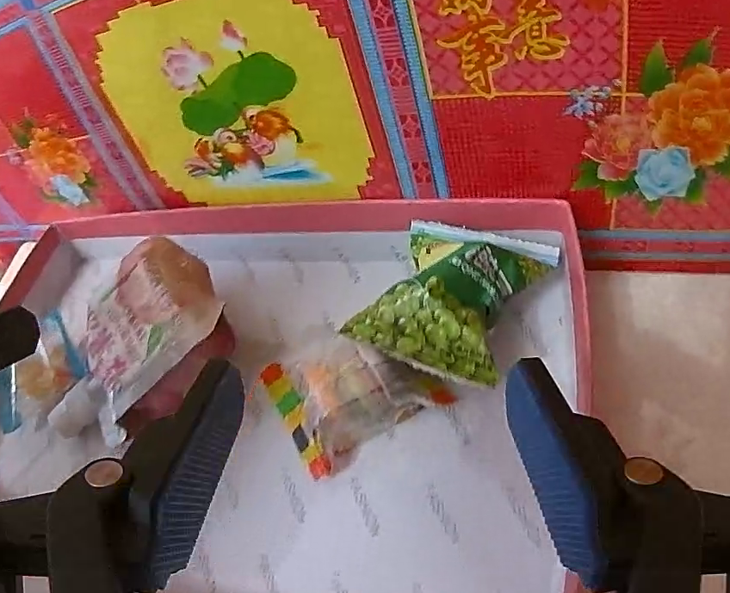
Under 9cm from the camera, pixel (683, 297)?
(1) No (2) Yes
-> (1) No
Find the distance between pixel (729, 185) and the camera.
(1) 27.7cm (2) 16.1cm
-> (2) 16.1cm
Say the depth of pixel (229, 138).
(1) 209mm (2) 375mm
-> (1) 209mm
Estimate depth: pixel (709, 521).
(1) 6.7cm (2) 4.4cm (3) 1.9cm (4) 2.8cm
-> (1) 6.7cm
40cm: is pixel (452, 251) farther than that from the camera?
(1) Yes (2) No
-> (2) No
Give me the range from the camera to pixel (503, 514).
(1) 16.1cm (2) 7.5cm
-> (1) 16.1cm
